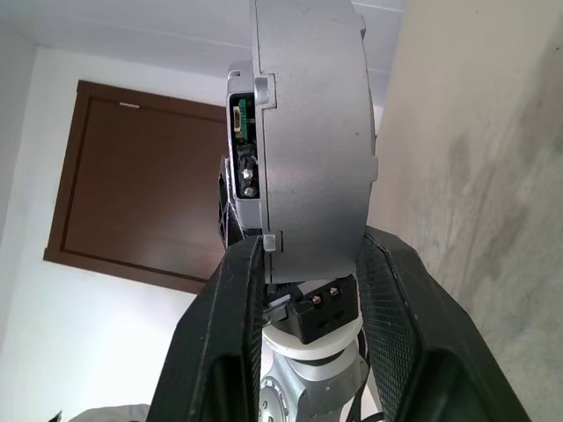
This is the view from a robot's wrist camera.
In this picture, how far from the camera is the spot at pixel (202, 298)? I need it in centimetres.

About 6.9 centimetres.

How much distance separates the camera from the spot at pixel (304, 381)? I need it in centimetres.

Depth: 22.0 centimetres.

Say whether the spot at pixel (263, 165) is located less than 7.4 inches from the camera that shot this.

Yes

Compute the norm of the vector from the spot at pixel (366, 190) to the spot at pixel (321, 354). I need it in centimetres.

I'd say 14.7 centimetres.

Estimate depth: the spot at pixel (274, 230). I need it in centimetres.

It's roughly 9.1 centimetres from the lens.

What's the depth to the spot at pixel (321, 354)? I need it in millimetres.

Maybe 204 millimetres.

